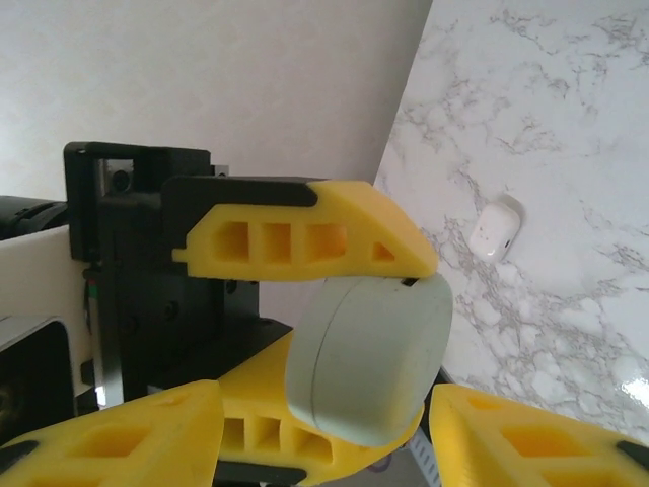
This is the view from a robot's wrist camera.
> the depth at the surface at (125, 35)?
0.514 metres.
> Looking at this photo, is the surface at (583, 183) or the surface at (214, 92) farther from where the picture was taken?
The surface at (214, 92).
> Estimate how far from the lens the surface at (218, 328) is.
0.148 metres.
> What distance separates the surface at (125, 35) from the surface at (297, 31)?
0.233 metres.
